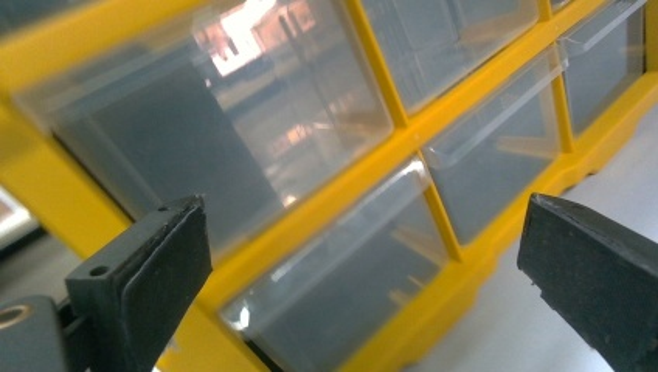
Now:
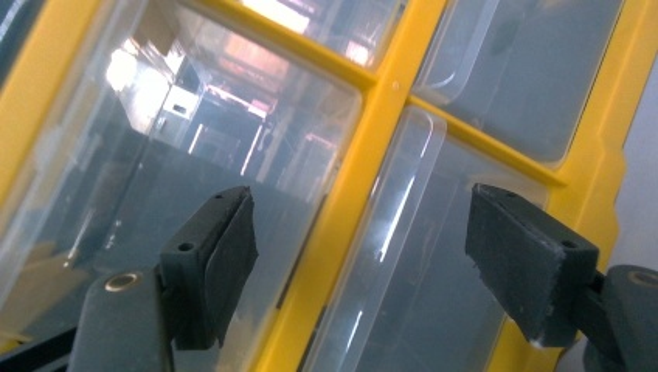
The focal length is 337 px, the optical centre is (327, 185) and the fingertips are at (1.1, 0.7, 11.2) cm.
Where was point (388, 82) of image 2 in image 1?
[413, 133]
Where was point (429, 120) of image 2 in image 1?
[418, 176]
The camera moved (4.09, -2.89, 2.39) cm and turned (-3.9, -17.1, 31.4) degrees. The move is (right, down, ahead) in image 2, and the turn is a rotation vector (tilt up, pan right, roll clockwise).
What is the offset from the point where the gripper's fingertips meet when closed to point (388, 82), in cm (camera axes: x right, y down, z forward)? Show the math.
Same point in image 1: (413, 133)
Lens distortion: small
With the camera's turn undone = (413, 133) rotated by (3.9, 17.1, -31.4) degrees = (475, 31)
Shift in x = 475 - 388 = 87 px
Pixels from centre = 475 - 327 = 148 px
Depth = (focal length × move right - pixels from centre × move ahead) / shift = (337 × 4.09 - 148 × 2.39) / 87 = (1378.33 - 353.72) / 87 = 1024.61 / 87 = 11.8 cm
Right of the camera = (x - centre x) × depth / focal length = (388 - 327) × 11.8 / 337 = 2.1 cm
Down from the camera = (y - centre y) × depth / focal length = (82 - 185) × 11.8 / 337 = -3.6 cm
Offset = (right, down, depth) - fingertips = (2.1, -3.6, 11.8) - (1.1, 0.7, 11.2) = (1.0, -4.3, 0.6) cm
If I closed now, would that point be between the fingertips? no
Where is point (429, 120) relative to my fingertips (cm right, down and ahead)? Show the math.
Same point in image 1: (418, 176)
Lens distortion: small
With the camera's turn undone = (418, 176) rotated by (3.9, 17.1, -31.4) degrees = (507, 69)
Shift in x = 507 - 429 = 78 px
Pixels from centre = 507 - 327 = 180 px
Depth = (focal length × move right - pixels from centre × move ahead) / shift = (337 × 4.09 - 180 × 2.39) / 78 = (1378.33 - 430.2) / 78 = 948.13 / 78 = 12.2 cm
Right of the camera = (x - centre x) × depth / focal length = (429 - 327) × 12.2 / 337 = 3.7 cm
Down from the camera = (y - centre y) × depth / focal length = (120 - 185) × 12.2 / 337 = -2.4 cm
Offset = (right, down, depth) - fingertips = (3.7, -2.4, 12.2) - (1.1, 0.7, 11.2) = (2.6, -3.1, 1.0) cm
If I closed now, would that point be between the fingertips? no
